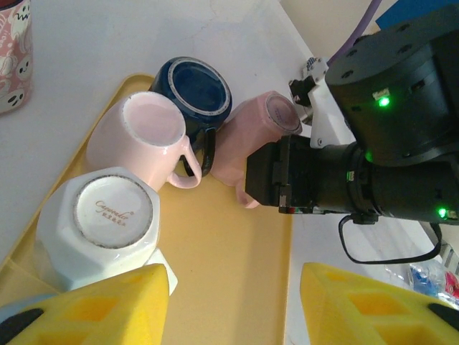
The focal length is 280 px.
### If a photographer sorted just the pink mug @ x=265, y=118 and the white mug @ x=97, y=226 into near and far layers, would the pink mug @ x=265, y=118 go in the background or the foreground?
the background

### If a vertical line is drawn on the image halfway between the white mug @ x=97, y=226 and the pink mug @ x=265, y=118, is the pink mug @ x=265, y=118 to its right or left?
right

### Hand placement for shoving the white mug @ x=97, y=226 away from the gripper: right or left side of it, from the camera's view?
right

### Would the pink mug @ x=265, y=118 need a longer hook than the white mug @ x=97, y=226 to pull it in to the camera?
yes

